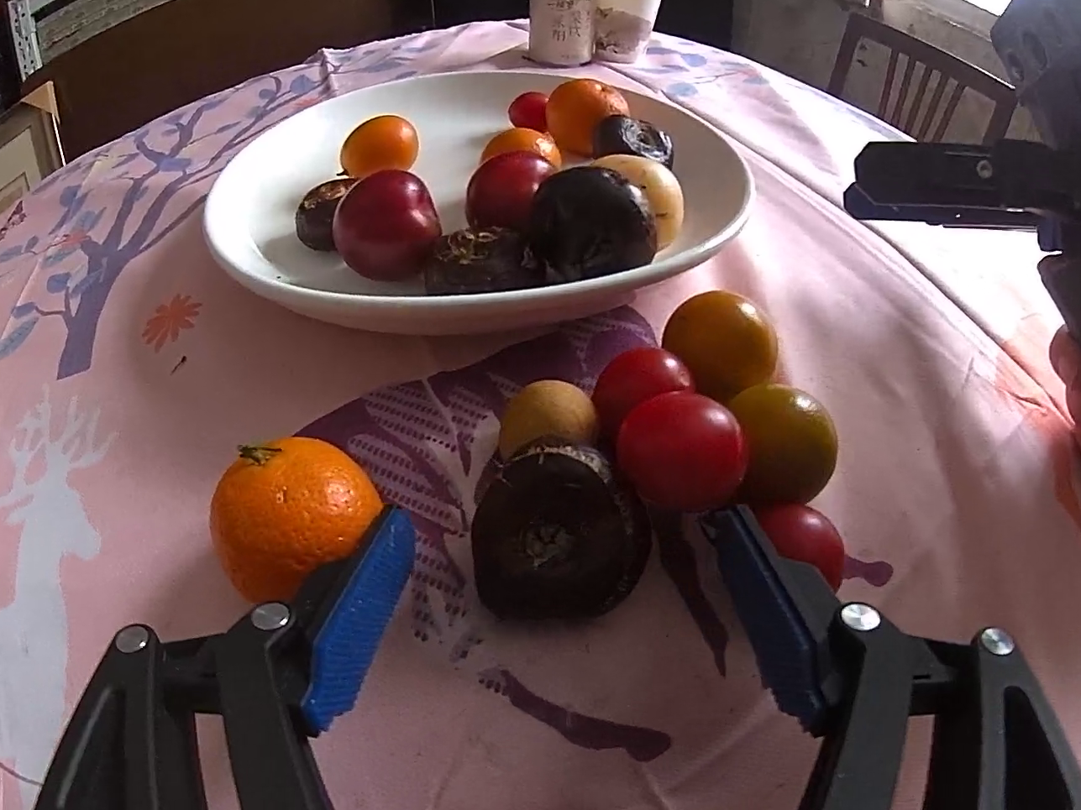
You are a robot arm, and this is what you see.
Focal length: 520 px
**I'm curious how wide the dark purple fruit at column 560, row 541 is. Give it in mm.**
41

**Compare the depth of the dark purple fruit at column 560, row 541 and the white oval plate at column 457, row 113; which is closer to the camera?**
dark purple fruit

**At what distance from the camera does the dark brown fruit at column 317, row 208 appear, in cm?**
18.6

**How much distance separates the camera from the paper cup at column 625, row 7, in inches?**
15.9

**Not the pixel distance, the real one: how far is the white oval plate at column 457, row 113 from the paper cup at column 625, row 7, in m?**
0.256

